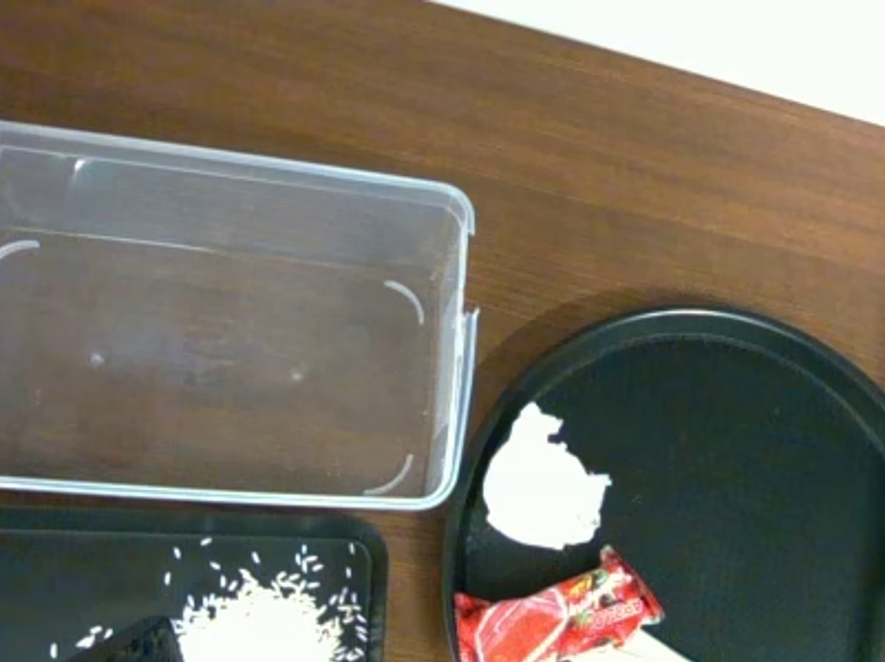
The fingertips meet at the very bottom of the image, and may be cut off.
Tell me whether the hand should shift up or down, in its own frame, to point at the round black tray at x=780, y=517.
down
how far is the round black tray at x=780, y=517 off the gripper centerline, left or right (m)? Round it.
0.17 metres to the right
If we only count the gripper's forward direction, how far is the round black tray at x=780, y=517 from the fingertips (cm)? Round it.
34 centimetres
